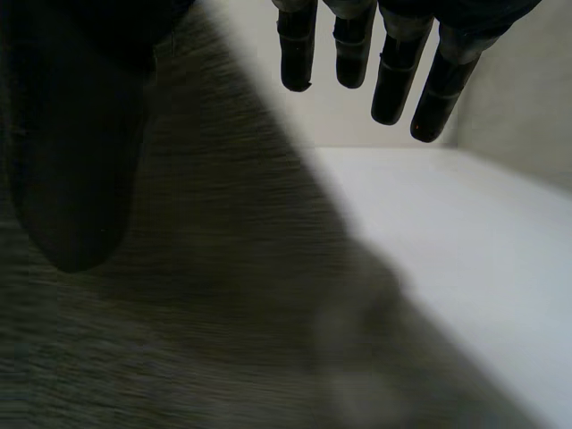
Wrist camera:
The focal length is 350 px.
### Depth order question: does the spot at (535,196) come after the spot at (509,99) going away from the camera? Return a boolean.
false

### How far back from the lens is the spot at (566,100)?
around 59.8 centimetres

### Camera-to-spot at (554,26) range?
around 61.1 centimetres

### Compared with the spot at (492,85), is the spot at (556,29) farther from the camera? Return a boolean.
false

### What's the distance to the spot at (500,141) from the camera position?
around 72.4 centimetres

### Determine the distance from the spot at (509,99) to the spot at (556,29).
around 13.1 centimetres

### Now find how far the spot at (492,85) is from the spot at (566,100).
around 16.7 centimetres

